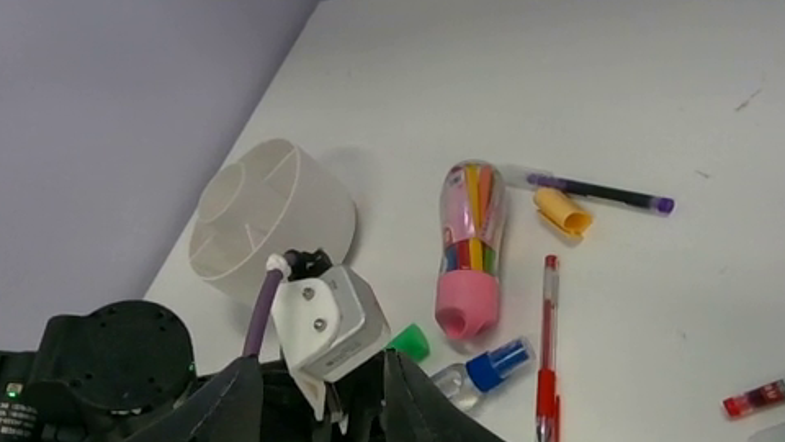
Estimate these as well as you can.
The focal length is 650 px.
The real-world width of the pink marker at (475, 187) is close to 3.7 cm.
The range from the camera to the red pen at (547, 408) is 38.4 cm.
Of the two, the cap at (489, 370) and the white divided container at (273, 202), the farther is the white divided container.
